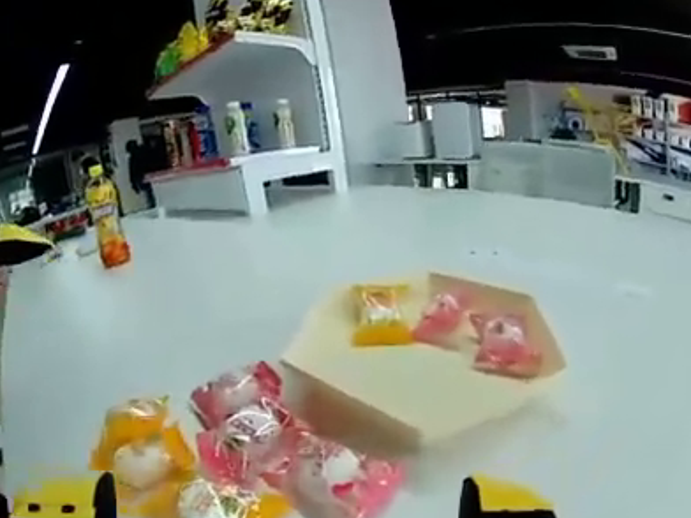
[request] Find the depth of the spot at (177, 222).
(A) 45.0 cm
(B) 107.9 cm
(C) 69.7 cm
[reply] B
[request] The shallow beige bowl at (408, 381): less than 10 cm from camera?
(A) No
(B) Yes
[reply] A
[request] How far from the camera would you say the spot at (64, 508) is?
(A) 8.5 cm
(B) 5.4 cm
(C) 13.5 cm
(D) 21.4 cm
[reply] B
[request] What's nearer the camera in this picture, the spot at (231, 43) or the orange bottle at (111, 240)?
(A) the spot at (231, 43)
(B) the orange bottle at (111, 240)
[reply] B
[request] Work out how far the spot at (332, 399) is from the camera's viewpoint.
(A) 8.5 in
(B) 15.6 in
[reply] A
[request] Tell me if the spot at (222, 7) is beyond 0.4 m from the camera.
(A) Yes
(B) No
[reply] A
